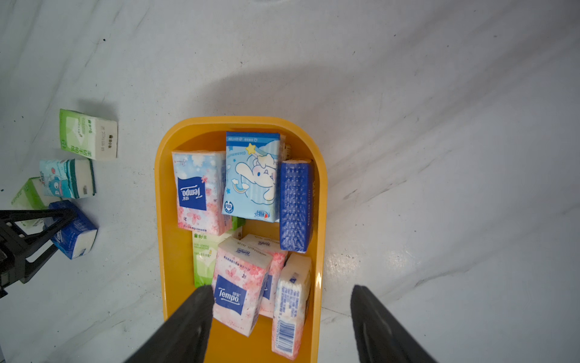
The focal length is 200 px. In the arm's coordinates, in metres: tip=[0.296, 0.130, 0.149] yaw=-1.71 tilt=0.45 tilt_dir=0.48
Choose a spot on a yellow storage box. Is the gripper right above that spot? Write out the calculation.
Yellow storage box: pixel (160, 220)
Going straight down, the gripper lands at: (310, 234)
Error right in the image ≈ -0.146 m
Error up in the image ≈ 0.004 m
Image right, in the arm's axes = (cos(yaw), sin(yaw)) = (cos(-1.71), sin(-1.71)) = (-0.139, -0.990)
Image up, in the arm's axes = (-sin(yaw), cos(yaw)) = (0.990, -0.139)
Move = error right · image right + error up · image up = -0.146 · (-0.139, -0.990) + 0.004 · (0.990, -0.139) = (0.024, 0.144) m
Target = tip + move = (0.296, 0.130) + (0.024, 0.144) = (0.320, 0.274) m
Distance to move = √(0.024² + 0.144²) = 0.146 m
Lined up (within 0.02 m)? 0.146 ≥ 0.02, so no
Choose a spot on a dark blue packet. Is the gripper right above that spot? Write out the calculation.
Dark blue packet: pixel (73, 232)
Going straight down, the gripper lands at: (310, 234)
Error right in the image ≈ -0.355 m
Error up in the image ≈ -0.043 m
Image right, in the arm's axes = (cos(yaw), sin(yaw)) = (cos(-1.71), sin(-1.71)) = (-0.139, -0.990)
Image up, in the arm's axes = (-sin(yaw), cos(yaw)) = (0.990, -0.139)
Move = error right · image right + error up · image up = -0.355 · (-0.139, -0.990) + (-0.043) · (0.990, -0.139) = (0.007, 0.357) m
Target = tip + move = (0.296, 0.130) + (0.007, 0.357) = (0.303, 0.487) m
Distance to move = √(0.007² + 0.357²) = 0.357 m
Lined up (within 0.02 m)? 0.357 ≥ 0.02, so no
